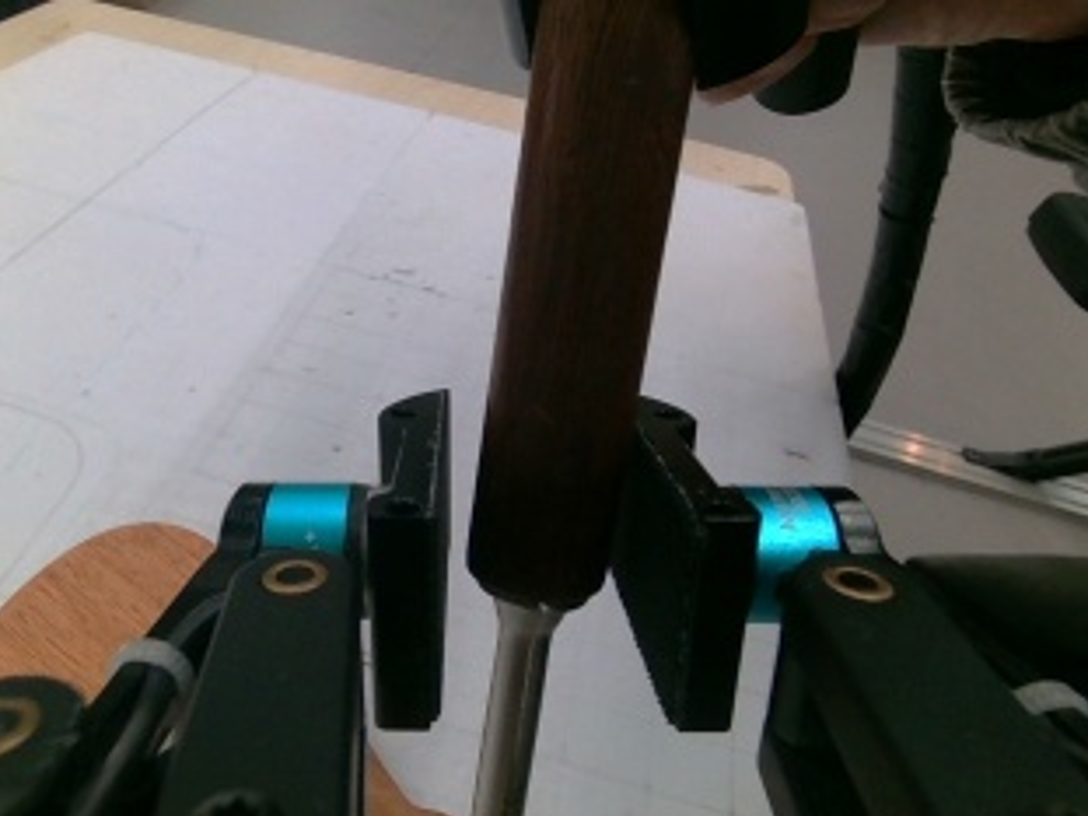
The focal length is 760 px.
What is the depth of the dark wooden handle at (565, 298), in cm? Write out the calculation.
True size ~ 1.6 cm
Edges: (506, 289), (651, 312)
Apparent size = sqrt((651 - 506)**2 + (312 - 289)**2) = 147 px
Distance = focal length * true size / apparent size = 760 * 1.6 / 147 = 8.3 cm
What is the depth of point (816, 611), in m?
0.065
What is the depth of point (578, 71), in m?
0.076
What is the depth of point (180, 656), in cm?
6.6
